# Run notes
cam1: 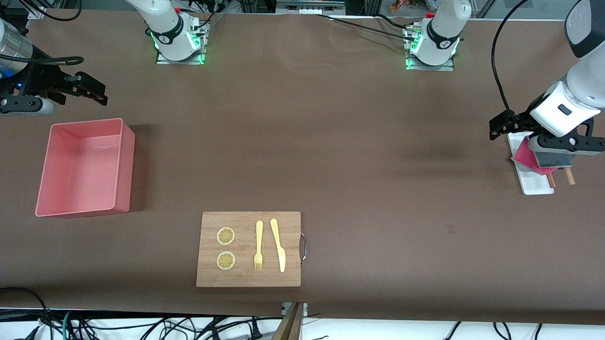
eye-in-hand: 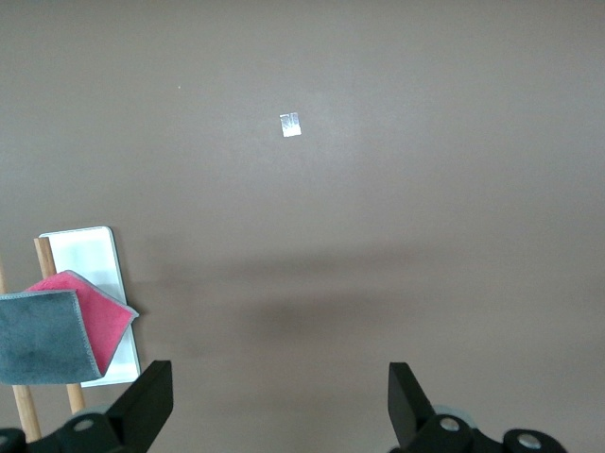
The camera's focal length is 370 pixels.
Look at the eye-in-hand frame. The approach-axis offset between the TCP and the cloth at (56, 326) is 26 centimetres.
